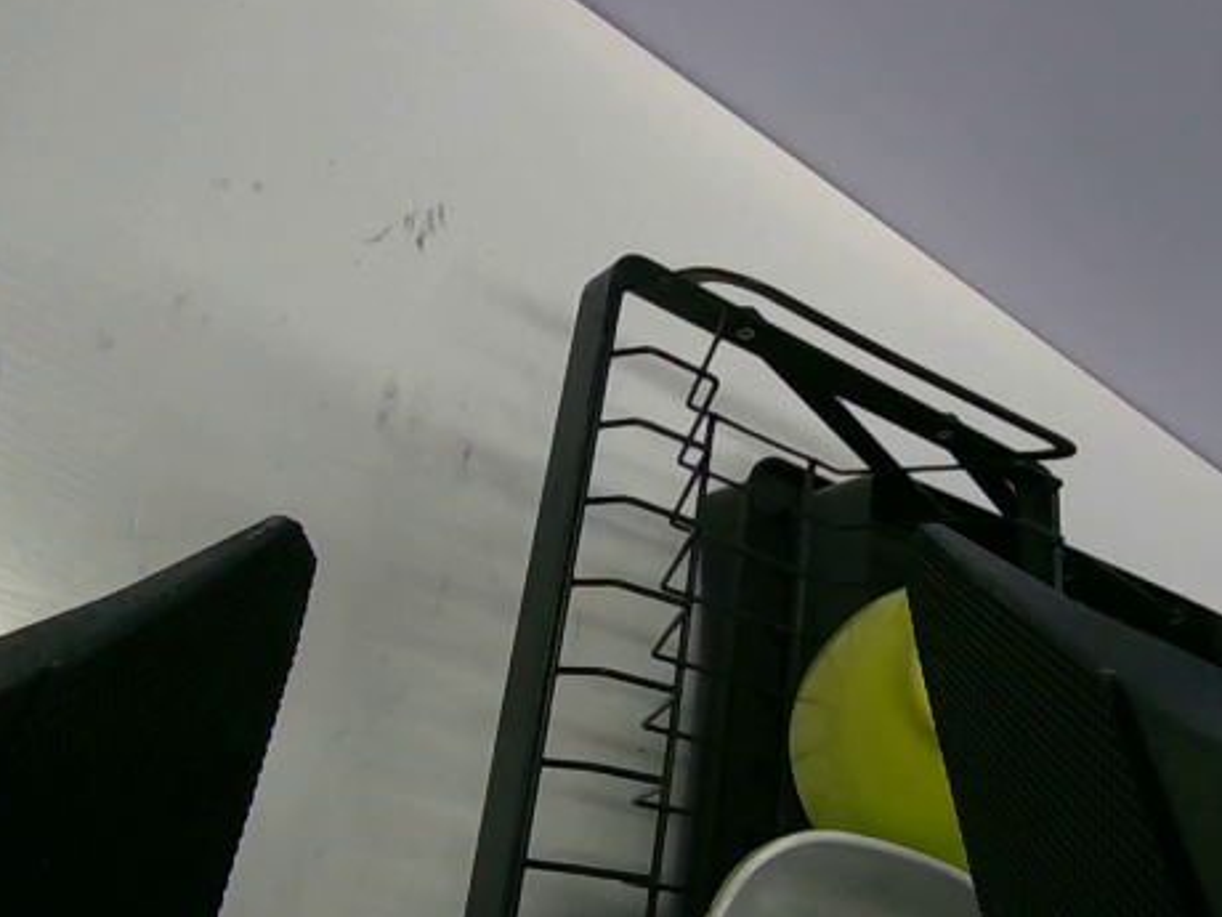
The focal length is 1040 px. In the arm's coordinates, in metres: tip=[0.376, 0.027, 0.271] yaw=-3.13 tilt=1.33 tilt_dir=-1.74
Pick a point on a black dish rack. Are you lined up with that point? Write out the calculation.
Black dish rack: pixel (734, 490)
Spot straight below the gripper: (171, 705)
Error right in the image ~ 0.222 m
Error up in the image ~ 0.111 m
Image right, in the arm's axes = (cos(yaw), sin(yaw)) = (cos(-3.13), sin(-3.13)) = (-1.000, -0.012)
Image up, in the arm's axes = (-sin(yaw), cos(yaw)) = (0.012, -1.000)
Move = error right * image right + error up * image up = 0.222 * (-1.000, -0.012) + 0.111 * (0.012, -1.000) = (-0.221, -0.114) m
New position = tip + move = (0.376, 0.027) + (-0.221, -0.114) = (0.155, -0.087) m
Length of the move = sqrt((-0.221)**2 + (-0.114)**2) = 0.249 m
Lined up (within 0.02 m)? 0.249 >= 0.02, so no
